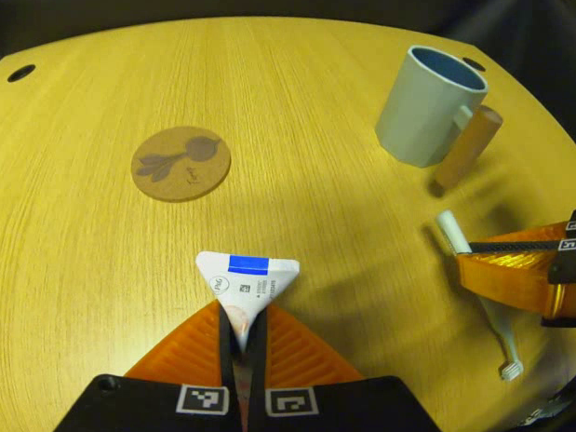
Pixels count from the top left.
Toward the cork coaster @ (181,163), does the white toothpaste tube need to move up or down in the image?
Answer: up
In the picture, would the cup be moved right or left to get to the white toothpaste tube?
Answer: left
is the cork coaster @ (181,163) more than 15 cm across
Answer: No.
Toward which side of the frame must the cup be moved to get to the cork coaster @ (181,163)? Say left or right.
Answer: left
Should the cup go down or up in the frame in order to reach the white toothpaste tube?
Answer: down
